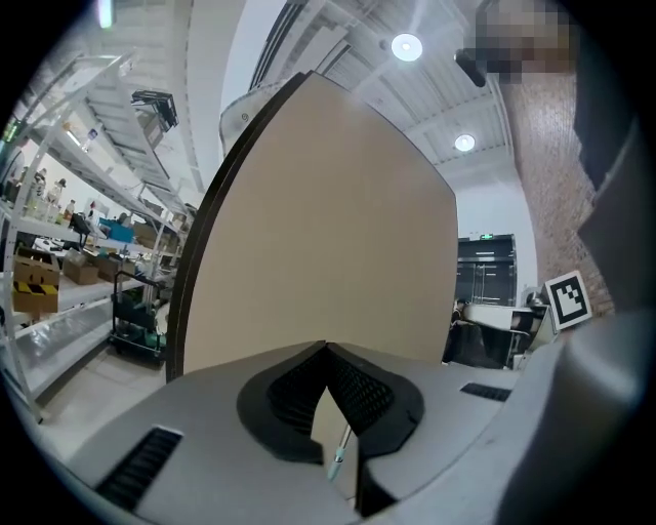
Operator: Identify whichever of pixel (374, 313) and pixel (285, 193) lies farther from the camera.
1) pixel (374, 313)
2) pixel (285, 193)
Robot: 1) pixel (374, 313)
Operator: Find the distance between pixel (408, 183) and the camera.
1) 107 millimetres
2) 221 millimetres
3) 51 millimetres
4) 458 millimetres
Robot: 4) 458 millimetres
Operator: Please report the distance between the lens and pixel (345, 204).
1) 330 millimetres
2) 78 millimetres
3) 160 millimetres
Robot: 1) 330 millimetres
